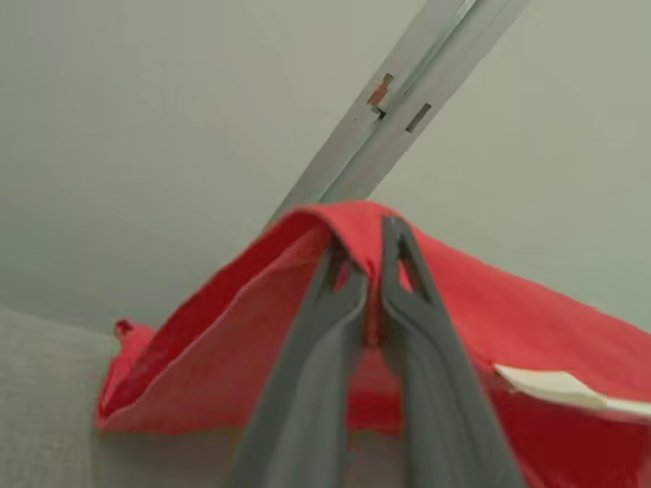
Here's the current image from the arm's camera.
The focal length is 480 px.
Of the pair the point at <279, 9> and the point at <454, 216>, the one farther out is the point at <454, 216>.
The point at <332, 161> appears at a camera distance of 0.474 m.
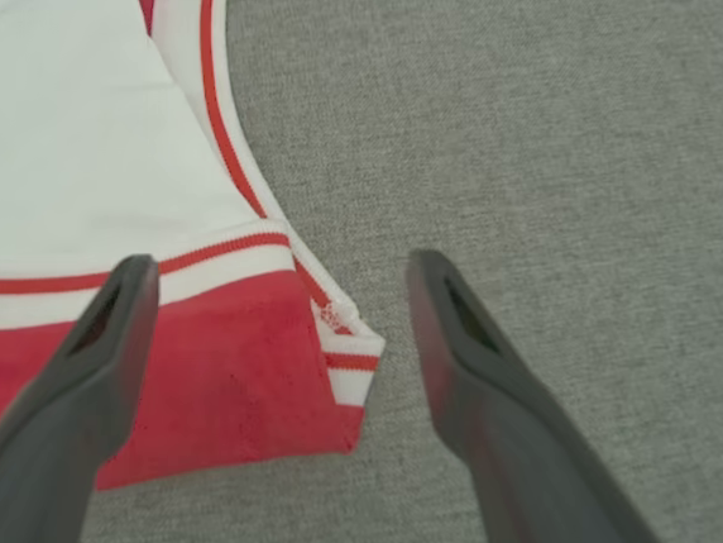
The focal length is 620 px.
Of the pair the point at <563, 262> and the point at <426, 315>, the one farther out is the point at <563, 262>.
The point at <522, 295> appears at a camera distance of 0.166 m.
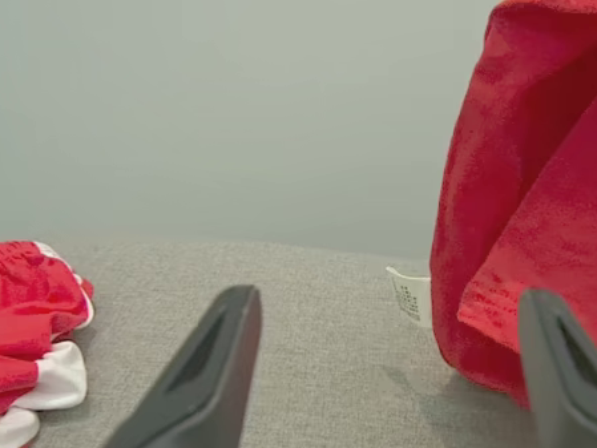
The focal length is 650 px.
Of the pair the point at <161, 130> and the small white label at <411, 299>, the one farther out is the point at <161, 130>.
The point at <394, 114> appears at a camera distance of 0.727 m.
